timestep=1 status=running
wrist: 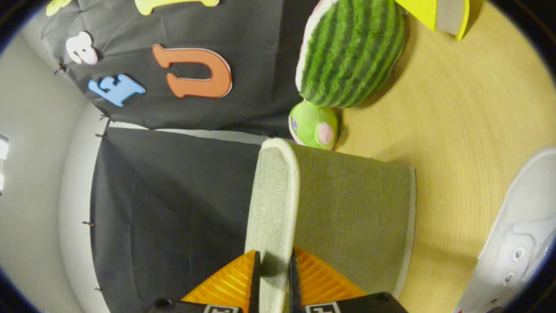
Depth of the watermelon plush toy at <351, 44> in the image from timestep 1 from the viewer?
20.8 cm

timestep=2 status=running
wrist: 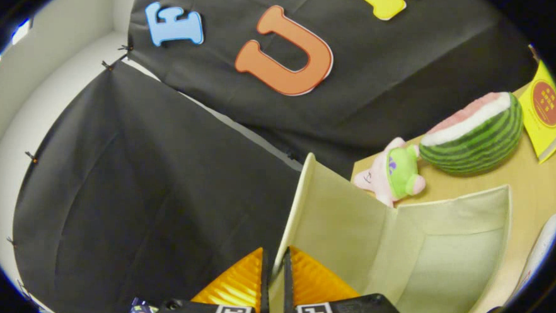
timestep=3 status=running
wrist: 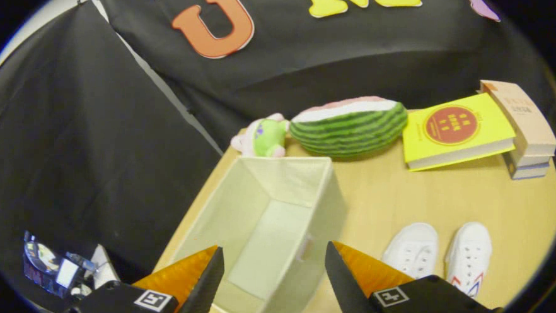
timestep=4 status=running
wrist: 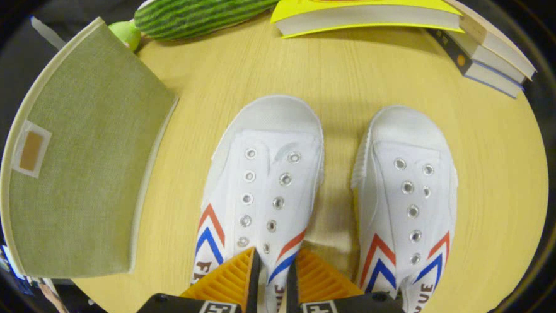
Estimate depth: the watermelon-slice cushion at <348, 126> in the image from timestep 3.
40.3 cm

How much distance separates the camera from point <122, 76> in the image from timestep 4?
14.9 cm

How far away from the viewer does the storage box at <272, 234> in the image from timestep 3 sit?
41.6 cm

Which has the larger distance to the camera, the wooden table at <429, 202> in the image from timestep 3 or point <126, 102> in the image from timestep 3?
point <126, 102> in the image from timestep 3

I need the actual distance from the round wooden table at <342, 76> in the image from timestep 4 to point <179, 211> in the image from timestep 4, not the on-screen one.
24.5 cm

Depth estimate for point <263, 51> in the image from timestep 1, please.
55.5 cm

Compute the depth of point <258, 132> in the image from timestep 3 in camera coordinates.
55.5 cm

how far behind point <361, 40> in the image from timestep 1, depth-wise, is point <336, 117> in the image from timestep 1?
29.5 cm

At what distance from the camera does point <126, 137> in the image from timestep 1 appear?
108.8 cm

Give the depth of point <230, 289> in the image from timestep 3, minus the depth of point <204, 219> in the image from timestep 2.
-48.8 cm

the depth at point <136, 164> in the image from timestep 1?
105.5 cm

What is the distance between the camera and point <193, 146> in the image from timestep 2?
87.4 cm

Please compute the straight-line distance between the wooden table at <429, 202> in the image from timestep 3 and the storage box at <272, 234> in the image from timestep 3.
34.6 cm

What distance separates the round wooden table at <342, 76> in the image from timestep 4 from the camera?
21.3 cm

